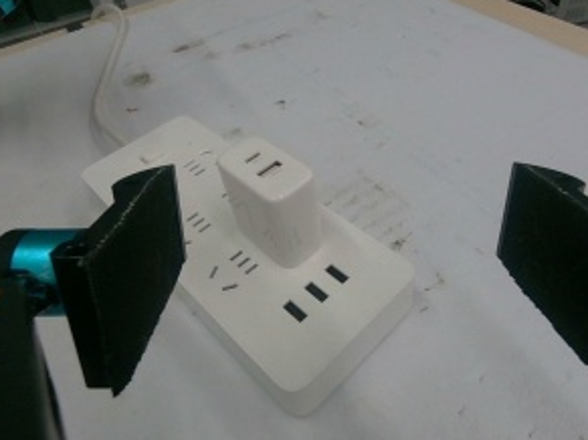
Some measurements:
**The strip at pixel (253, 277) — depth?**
~0.219 m.

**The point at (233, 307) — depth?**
~0.208 m.

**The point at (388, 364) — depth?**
~0.210 m.

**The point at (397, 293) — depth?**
~0.202 m.

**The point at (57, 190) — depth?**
~0.334 m.

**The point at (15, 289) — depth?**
~0.069 m.

